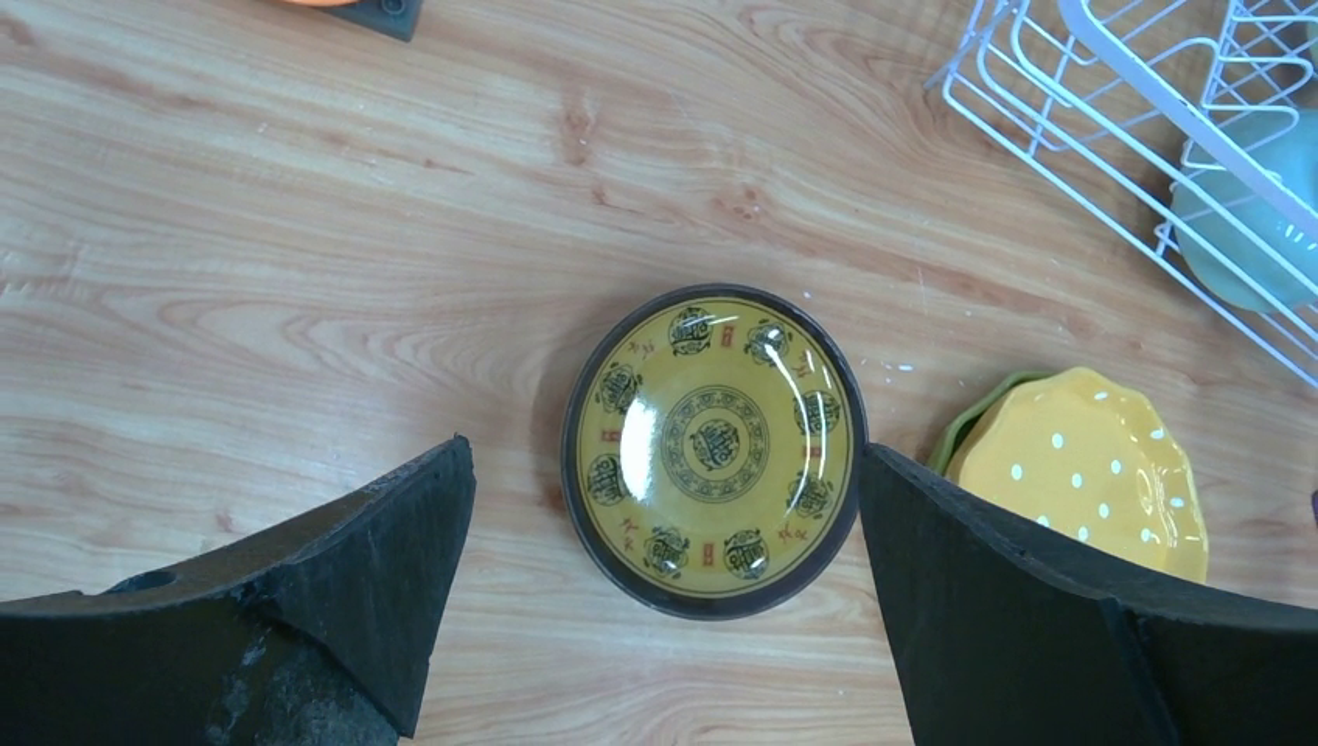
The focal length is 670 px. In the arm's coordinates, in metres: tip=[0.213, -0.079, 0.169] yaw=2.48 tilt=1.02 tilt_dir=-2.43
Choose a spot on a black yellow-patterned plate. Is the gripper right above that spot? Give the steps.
Black yellow-patterned plate: at (715, 412)
Going straight down, the gripper lands at: (565, 451)
Offset right in the image ≈ 0.073 m
Offset up in the image ≈ 0.019 m
Image right, in the arm's axes = (cos(yaw), sin(yaw)) = (cos(2.48), sin(2.48)) = (-0.789, 0.614)
Image up, in the arm's axes = (-sin(yaw), cos(yaw)) = (-0.614, -0.789)
Move = offset right * image right + offset up * image up = 0.073 * (-0.789, 0.614) + 0.019 * (-0.614, -0.789) = (-0.069, 0.030) m
New position = tip + move = (0.213, -0.079) + (-0.069, 0.030) = (0.144, -0.049) m
Length of the move = sqrt((-0.069)^2 + 0.030^2) = 0.075 m
Lined up (within 0.02 m)? 0.075 >= 0.02, so no
